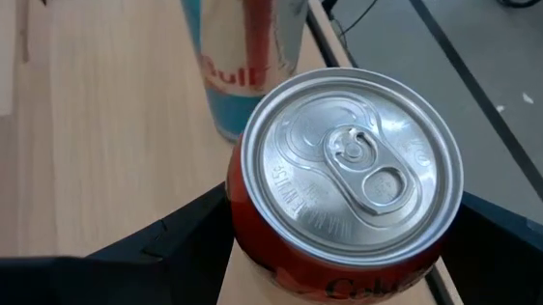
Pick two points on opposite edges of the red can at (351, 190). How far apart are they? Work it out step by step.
Physical size ~ 5.1 cm
Opposite edges: (238, 144), (447, 229)
Apparent size = sqrt((447 - 238)**2 + (229 - 144)**2) = 226 px
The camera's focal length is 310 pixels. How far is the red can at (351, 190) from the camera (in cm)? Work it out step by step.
Depth = focal length * physical size / apparent size = 310 * 5.1 / 226 = 7.0 cm
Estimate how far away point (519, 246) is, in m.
0.066
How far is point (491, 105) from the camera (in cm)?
139.8
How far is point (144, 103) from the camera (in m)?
0.220
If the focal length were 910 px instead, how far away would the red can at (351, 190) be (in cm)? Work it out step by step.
Depth = focal length * physical size / apparent size = 910 * 5.1 / 226 = 20.5 cm
